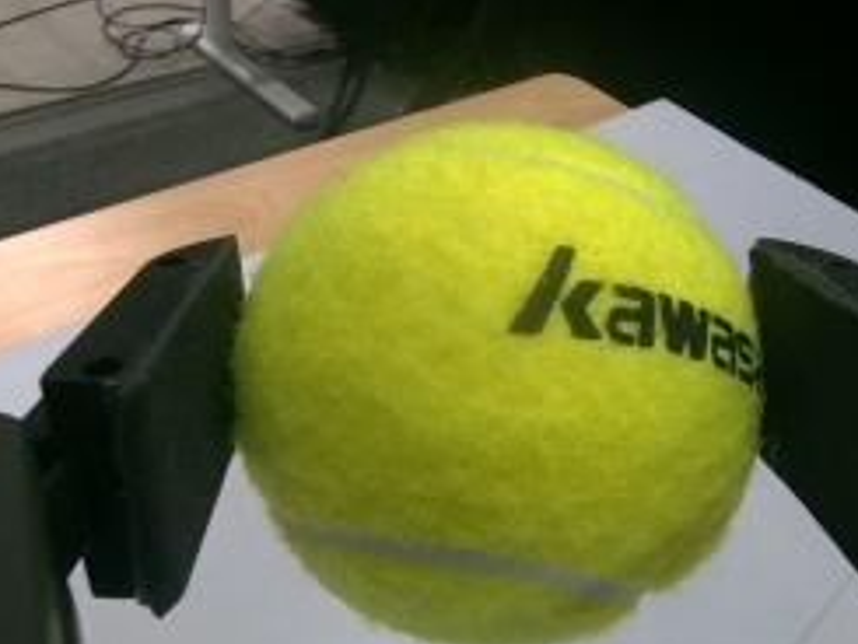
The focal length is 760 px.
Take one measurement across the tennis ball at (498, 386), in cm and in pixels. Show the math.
Physical size ≈ 5.2 cm
Opposite edges: (355, 170), (638, 595)
Size in pixels = sqrt((638 - 355)^2 + (595 - 170)^2) = 511 px
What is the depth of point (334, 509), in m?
0.071
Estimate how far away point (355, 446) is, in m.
0.067
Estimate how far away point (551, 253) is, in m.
0.067
